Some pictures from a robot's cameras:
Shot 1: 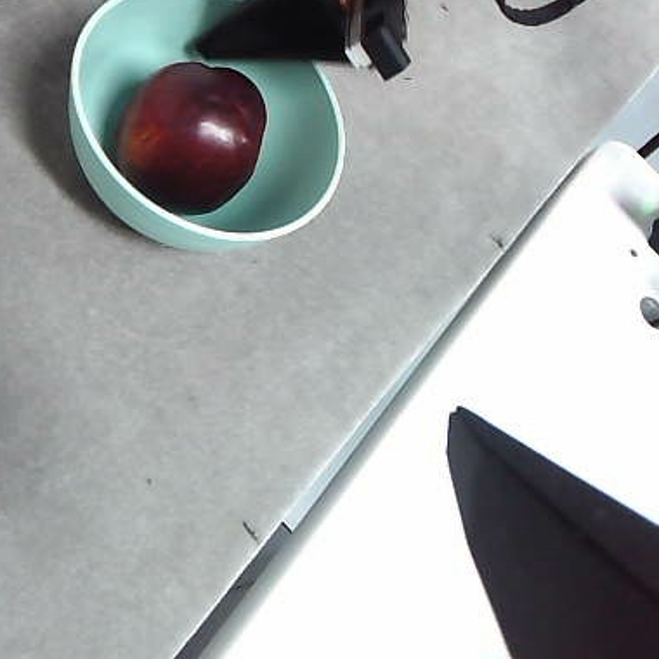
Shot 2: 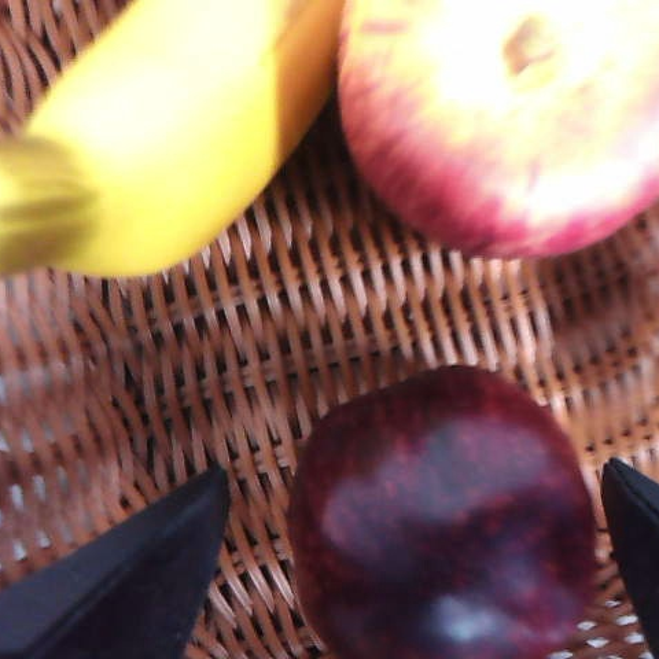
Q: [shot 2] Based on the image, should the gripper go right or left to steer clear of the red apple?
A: left
